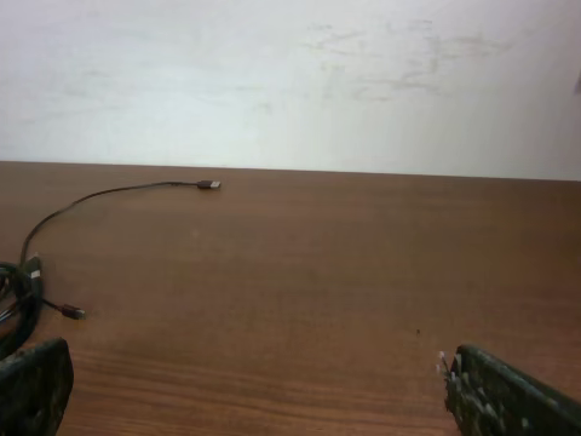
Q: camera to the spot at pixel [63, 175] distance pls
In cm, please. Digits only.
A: 60.4
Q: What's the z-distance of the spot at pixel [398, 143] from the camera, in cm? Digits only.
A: 59.7
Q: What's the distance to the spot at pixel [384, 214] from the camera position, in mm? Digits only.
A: 505
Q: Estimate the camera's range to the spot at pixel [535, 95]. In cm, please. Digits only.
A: 55.0
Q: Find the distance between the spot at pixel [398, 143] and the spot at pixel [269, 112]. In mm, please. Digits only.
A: 199
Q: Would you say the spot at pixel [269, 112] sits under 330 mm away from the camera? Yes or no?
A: No
